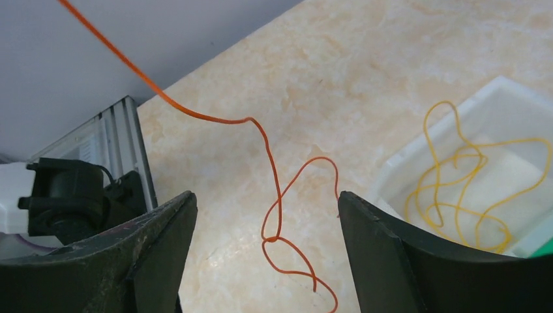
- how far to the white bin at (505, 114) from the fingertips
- 271 millimeters.
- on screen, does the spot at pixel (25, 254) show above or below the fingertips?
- Below.
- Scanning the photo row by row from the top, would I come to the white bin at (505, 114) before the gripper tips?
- Yes.
